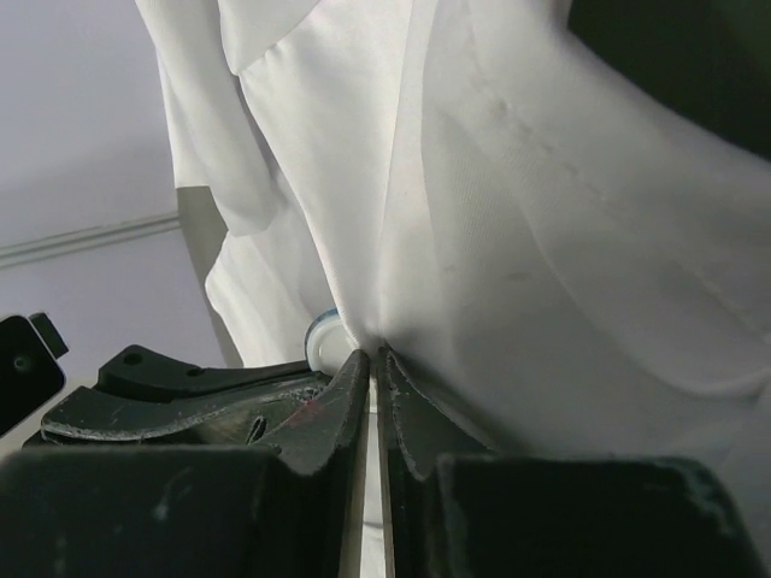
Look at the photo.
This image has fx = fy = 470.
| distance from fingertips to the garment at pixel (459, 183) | 6.4 cm |
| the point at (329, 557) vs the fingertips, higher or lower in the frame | lower |
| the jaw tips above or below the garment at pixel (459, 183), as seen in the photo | below |
